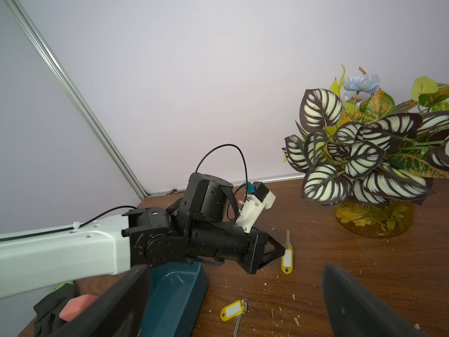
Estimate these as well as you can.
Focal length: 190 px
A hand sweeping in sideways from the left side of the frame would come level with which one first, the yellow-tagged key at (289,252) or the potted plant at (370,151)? the yellow-tagged key
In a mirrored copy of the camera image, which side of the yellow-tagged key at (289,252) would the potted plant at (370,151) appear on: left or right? left
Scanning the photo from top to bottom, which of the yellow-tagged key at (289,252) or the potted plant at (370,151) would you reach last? the yellow-tagged key
